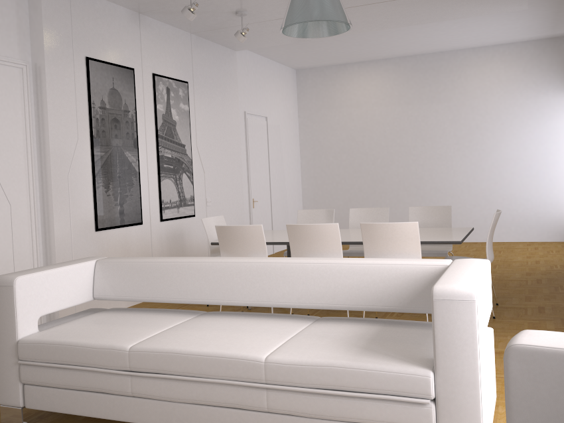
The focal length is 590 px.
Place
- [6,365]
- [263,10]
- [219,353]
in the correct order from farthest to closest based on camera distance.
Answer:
[263,10]
[6,365]
[219,353]

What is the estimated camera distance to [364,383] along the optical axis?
8.22 ft

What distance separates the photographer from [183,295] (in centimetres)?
356

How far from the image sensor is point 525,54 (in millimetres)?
10097

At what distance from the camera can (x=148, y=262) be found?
3.70 meters

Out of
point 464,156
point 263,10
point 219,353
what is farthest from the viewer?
point 464,156

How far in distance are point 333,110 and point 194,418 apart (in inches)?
364

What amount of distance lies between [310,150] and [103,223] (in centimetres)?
629

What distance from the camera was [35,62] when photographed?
5467 millimetres

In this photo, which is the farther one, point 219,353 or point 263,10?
point 263,10

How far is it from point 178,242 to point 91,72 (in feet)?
7.87

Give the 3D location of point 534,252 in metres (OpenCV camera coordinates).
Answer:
(3.87, 0.62, 9.03)

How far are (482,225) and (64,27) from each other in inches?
308

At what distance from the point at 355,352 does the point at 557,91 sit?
8.91 metres

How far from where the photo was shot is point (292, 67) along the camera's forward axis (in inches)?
451

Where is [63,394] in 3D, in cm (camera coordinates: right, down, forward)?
(-116, 97, 318)

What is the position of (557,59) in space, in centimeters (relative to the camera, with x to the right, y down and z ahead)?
(470, -260, 990)

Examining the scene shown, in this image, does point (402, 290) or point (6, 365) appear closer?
point (402, 290)

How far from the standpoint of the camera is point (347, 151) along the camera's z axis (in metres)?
11.5

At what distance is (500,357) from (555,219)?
6.83m

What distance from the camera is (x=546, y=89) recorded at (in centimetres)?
1001

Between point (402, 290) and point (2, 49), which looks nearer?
point (402, 290)

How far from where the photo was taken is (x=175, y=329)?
10.6ft
